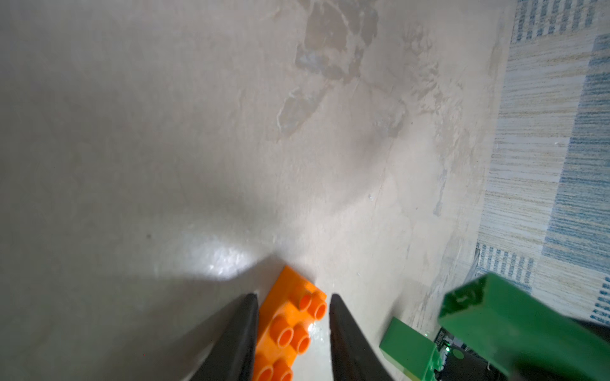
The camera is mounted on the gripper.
> Fingertips to the orange brick: how far?
0.1 cm, roughly.
